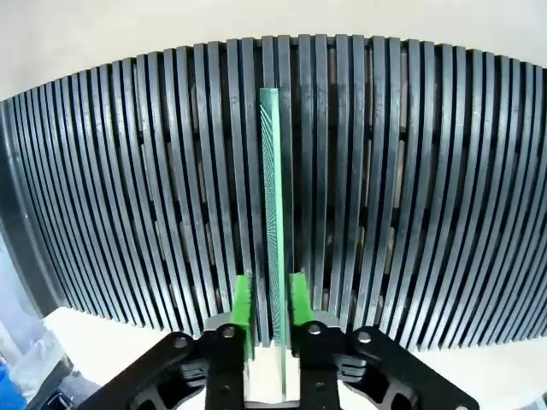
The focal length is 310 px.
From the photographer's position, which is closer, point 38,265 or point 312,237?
point 312,237

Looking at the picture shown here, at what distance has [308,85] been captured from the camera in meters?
0.129

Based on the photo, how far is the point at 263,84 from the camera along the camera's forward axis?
0.441 feet

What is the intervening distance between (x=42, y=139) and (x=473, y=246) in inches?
10.53

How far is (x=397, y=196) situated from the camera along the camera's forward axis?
0.144 meters

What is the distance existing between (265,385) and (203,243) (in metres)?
0.149

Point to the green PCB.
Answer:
(274, 196)

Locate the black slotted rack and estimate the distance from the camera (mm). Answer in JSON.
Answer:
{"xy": [427, 213], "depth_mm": 144}

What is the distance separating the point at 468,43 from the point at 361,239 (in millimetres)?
121

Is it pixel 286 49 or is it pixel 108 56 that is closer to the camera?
pixel 286 49

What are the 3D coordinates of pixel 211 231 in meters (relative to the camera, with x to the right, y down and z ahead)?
(-0.033, 0.012, 0.166)

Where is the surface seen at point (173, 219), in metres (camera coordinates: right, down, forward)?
(-0.055, 0.006, 0.164)

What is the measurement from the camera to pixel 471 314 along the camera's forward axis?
0.162 metres

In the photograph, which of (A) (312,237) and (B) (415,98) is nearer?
(B) (415,98)

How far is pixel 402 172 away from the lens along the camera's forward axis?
13.8cm

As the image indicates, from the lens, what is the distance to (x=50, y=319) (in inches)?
10.70

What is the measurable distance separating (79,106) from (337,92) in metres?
0.141

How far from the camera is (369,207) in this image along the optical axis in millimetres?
145

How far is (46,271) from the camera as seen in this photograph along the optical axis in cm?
20.1
